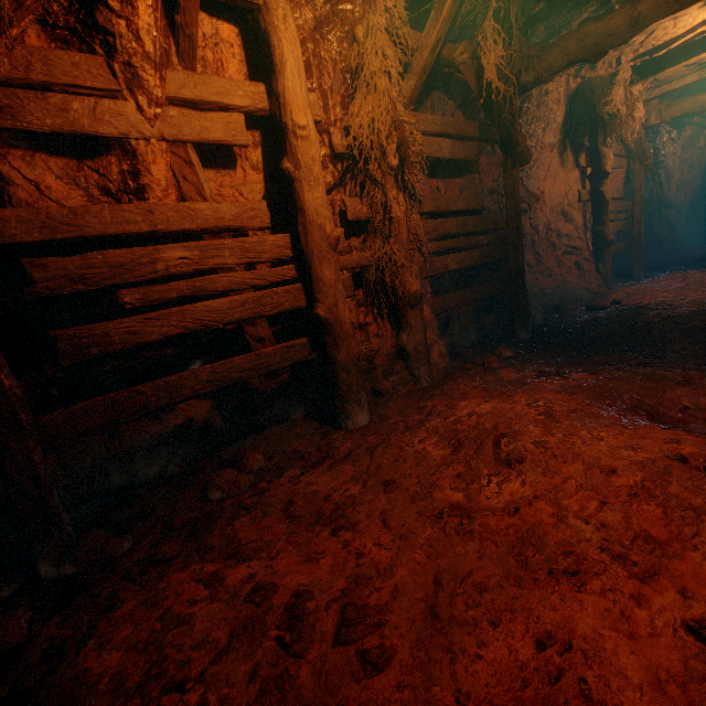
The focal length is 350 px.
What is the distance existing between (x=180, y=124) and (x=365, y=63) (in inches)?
79.0

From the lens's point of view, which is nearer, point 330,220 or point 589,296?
point 330,220

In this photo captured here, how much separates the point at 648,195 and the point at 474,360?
1094 cm

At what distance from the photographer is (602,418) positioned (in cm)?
285

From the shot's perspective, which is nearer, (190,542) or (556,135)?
(190,542)

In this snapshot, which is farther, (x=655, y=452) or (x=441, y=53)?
(x=441, y=53)

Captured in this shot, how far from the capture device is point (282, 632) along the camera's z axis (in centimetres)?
165

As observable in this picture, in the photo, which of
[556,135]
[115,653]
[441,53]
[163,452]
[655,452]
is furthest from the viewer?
[556,135]

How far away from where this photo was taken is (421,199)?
14.9 feet

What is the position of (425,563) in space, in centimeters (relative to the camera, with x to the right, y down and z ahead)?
(41, 119, 200)

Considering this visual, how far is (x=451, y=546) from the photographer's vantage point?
2107mm

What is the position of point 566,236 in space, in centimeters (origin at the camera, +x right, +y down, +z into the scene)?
(469, -256, 775)

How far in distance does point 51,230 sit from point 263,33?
2375mm

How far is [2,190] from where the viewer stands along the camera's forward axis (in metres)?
2.36

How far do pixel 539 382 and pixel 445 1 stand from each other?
4.05 meters

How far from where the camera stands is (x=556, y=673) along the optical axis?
4.61ft

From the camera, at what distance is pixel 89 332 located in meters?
2.54

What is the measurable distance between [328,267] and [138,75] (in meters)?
1.96

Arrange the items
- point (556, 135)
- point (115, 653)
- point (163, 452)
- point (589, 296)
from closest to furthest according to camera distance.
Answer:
point (115, 653) → point (163, 452) → point (556, 135) → point (589, 296)

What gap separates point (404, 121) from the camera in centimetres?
364

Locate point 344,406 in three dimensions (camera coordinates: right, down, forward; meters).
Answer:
(-0.09, 0.56, 3.72)

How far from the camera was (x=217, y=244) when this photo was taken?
9.97ft

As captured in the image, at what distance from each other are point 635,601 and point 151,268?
11.6 ft
